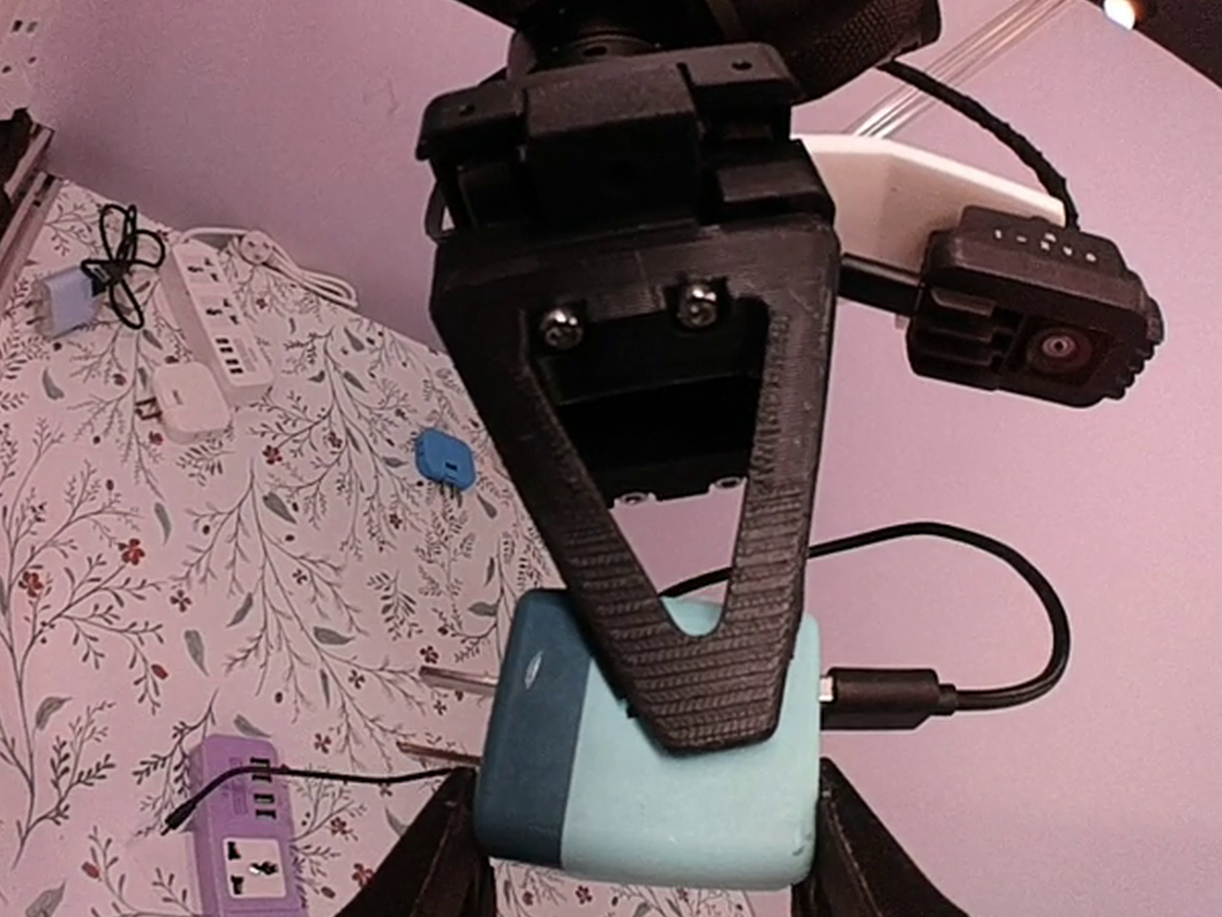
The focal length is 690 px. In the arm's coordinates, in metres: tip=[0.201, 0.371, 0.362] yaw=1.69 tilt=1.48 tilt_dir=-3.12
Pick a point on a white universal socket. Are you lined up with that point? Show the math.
White universal socket: at (253, 861)
Where the gripper would land, going straight down: (641, 796)
Error right in the picture ≈ 0.038 m (measured in the arm's xy plane; from this camera angle, the point appears left of the landing spot)
Error up in the picture ≈ 0.073 m (measured in the arm's xy plane; from this camera angle, the point appears below the landing spot)
Picture right, in the arm's axes = (cos(yaw), sin(yaw)) = (cos(1.69), sin(1.69)) = (-0.119, 0.993)
Picture up, in the arm's axes = (-sin(yaw), cos(yaw)) = (-0.993, -0.119)
Move = error right · picture right + error up · picture up = 0.038 · (-0.119, 0.993) + 0.073 · (-0.993, -0.119) = (-0.077, 0.029) m
Goal = tip + move = (0.201, 0.371) + (-0.077, 0.029) = (0.124, 0.400) m
Distance to move = √((-0.077)² + 0.029²) = 0.082 m
Lined up (within 0.02 m)? 0.082 ≥ 0.02, so no
